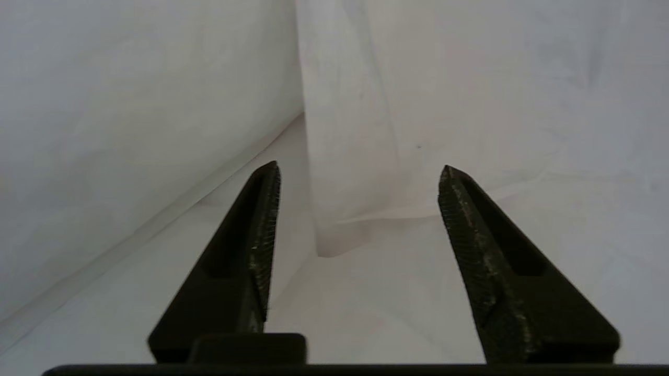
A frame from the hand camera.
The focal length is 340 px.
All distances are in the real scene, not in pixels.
The point at (493, 261) is how far from the point at (198, 212)? Round it. Write numbers in words.
=> Twenty-three centimetres.
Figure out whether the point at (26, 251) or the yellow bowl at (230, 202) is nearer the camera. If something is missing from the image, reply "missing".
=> missing
is the sheet at (366, 314) further away than 50 centimetres from cam
Write 1 for yes and 0 for no. If something is missing from the image, reply "missing".
=> 0
